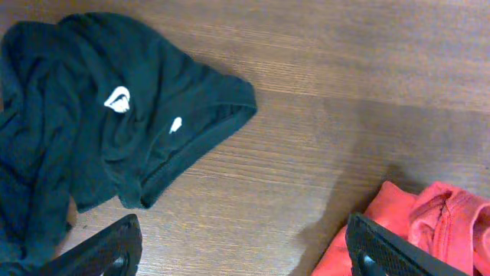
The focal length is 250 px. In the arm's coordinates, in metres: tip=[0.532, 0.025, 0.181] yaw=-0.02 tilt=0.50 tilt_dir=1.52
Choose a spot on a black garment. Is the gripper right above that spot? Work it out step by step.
Black garment: at (96, 145)
Going straight down, the gripper lands at: (241, 175)
Gap right in the picture ≈ -0.159 m
Gap up in the picture ≈ 0.032 m
Picture right, in the arm's axes = (cos(yaw), sin(yaw)) = (cos(-0.02), sin(-0.02)) = (1.000, -0.020)
Picture up, in the arm's axes = (-sin(yaw), cos(yaw)) = (0.020, 1.000)
Move = gap right × picture right + gap up × picture up = -0.159 × (1.000, -0.020) + 0.032 × (0.020, 1.000) = (-0.158, 0.035) m
New position = tip + move = (0.532, 0.025) + (-0.158, 0.035) = (0.374, 0.060) m
Distance to move = √((-0.158)² + 0.035²) = 0.162 m
Lined up (within 0.02 m)? 0.162 ≥ 0.02, so no
